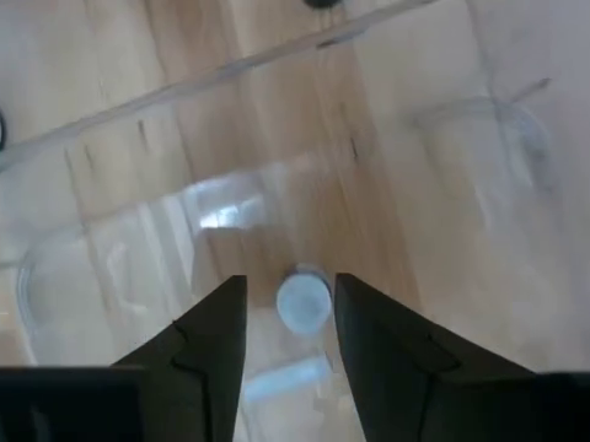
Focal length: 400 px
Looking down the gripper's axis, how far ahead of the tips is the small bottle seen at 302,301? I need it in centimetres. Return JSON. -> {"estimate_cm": 3}
